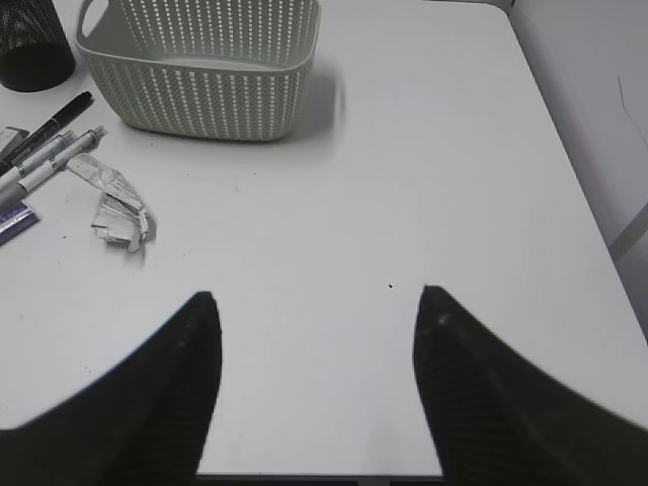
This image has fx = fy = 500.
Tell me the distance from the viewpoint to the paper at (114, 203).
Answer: Approx. 416 millimeters
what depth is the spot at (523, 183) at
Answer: Approx. 473 millimeters
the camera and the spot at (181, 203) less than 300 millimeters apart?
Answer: No
